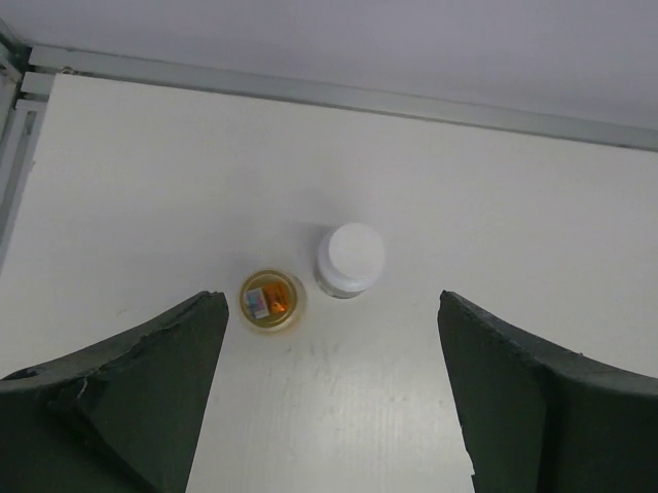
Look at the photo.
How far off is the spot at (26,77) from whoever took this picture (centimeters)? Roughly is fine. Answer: 38 cm
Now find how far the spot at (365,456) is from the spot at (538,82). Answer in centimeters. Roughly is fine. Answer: 36 cm
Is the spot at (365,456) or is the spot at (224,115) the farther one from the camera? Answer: the spot at (224,115)
